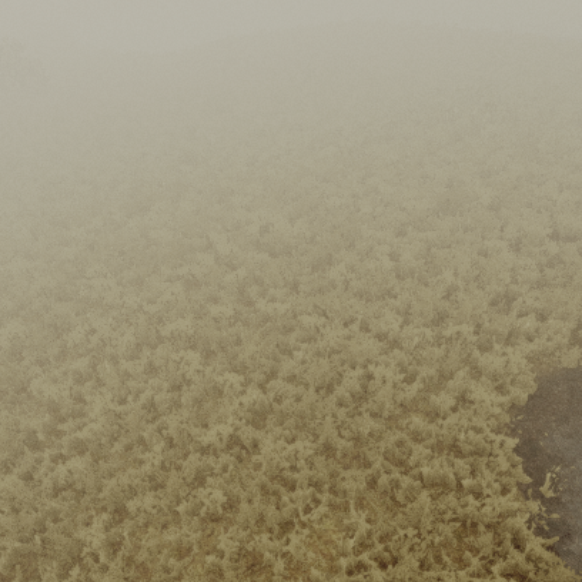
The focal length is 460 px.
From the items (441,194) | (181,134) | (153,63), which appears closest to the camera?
(441,194)

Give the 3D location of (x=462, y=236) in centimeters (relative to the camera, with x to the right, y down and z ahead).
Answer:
(417, -131, 1146)

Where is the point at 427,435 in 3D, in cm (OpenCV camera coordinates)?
(217, 234, 732)

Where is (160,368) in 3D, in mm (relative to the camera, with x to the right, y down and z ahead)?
(-2584, 1543, 8800)

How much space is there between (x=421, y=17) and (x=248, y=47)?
16.4 metres

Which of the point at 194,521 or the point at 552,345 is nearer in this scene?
the point at 194,521

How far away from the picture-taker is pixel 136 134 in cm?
2019

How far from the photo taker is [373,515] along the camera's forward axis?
632cm

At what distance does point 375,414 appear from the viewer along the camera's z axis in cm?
776

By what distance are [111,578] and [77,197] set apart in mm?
13055

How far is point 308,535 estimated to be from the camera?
618cm

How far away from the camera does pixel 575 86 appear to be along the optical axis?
19.8 m

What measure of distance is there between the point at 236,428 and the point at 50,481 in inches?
117

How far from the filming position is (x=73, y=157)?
17288 millimetres

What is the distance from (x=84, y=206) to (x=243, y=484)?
37.2 feet

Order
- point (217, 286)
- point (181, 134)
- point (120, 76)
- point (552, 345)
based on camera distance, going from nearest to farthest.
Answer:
point (552, 345) < point (217, 286) < point (181, 134) < point (120, 76)

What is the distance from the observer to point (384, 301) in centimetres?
988

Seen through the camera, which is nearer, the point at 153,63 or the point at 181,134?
the point at 181,134

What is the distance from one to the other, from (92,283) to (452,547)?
896 centimetres

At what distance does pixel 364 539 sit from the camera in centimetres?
603

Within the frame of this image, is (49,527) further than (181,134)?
No

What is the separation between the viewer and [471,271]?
33.5ft
